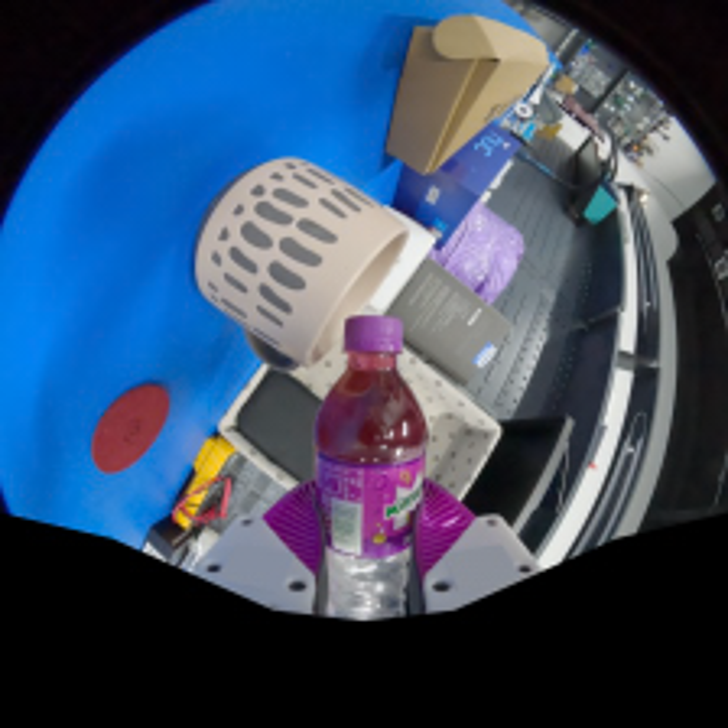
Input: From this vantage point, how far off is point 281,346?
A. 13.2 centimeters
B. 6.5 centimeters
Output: A. 13.2 centimeters
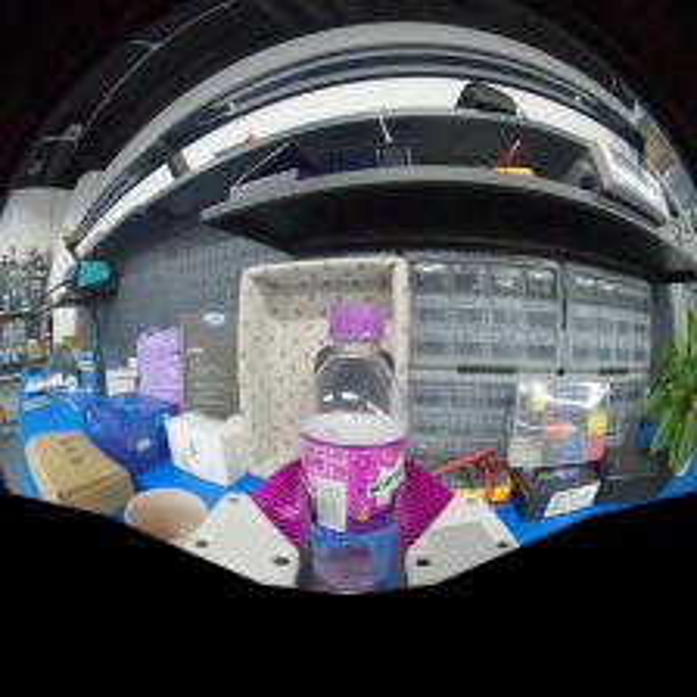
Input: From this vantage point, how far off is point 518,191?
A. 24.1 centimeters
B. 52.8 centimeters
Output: A. 24.1 centimeters
